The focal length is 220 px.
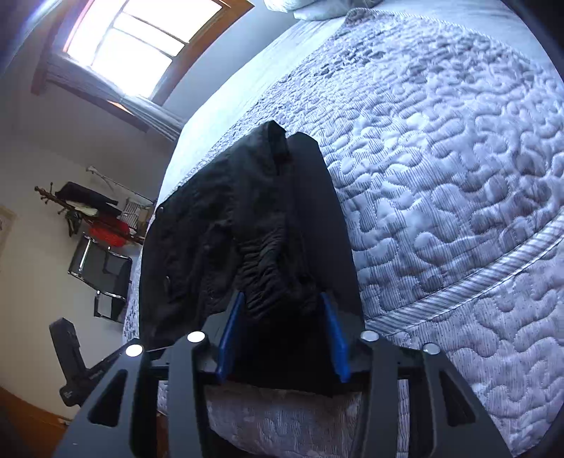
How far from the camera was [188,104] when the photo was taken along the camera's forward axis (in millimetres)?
1690

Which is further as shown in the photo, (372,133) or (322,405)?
(372,133)

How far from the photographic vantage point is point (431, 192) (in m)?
0.135

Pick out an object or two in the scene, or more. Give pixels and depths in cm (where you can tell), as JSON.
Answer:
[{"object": "gathered elastic waistband", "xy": [268, 268], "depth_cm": 11.8}, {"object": "clothes rack", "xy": [88, 211]}, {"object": "chair", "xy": [102, 271], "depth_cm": 164.4}]

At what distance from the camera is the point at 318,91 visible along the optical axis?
0.323 metres

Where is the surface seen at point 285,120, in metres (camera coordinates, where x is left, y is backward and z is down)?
(-0.006, -0.353, -0.217)

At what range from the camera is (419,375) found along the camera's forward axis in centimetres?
5.5

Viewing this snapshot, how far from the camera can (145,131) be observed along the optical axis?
6.101 feet

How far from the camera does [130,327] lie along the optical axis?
1.835 ft

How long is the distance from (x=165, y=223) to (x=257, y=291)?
15.8 centimetres

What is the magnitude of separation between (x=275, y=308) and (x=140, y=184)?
3.086 m

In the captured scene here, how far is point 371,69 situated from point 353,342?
14.05 inches

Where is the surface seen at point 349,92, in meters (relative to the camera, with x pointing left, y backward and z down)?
(-0.097, -0.248, -0.212)

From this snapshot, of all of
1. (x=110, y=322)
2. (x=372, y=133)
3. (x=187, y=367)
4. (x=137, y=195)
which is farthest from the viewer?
(x=137, y=195)

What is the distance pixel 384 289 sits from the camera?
14.6 cm

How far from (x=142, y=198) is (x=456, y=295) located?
10.505 ft

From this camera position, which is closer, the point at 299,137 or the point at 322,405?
the point at 322,405

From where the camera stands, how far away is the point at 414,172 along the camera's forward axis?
0.147m
